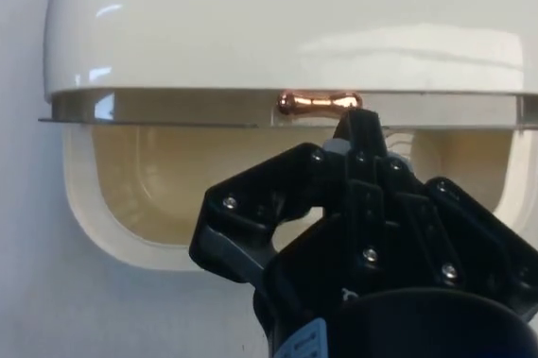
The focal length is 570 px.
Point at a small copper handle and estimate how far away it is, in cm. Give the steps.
Position in the image: (293, 102)
Edges: (277, 103), (362, 104)
Size in pixels = √((362 - 277)² + (104 - 103)²) = 85 px
Physical size ≈ 4.5 cm
Distance from the camera = focal length · physical size / size in pixels = 570 · 4.5 / 85 = 30.2 cm
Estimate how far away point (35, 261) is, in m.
0.576
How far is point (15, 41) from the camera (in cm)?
54.7
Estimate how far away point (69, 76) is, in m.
0.308
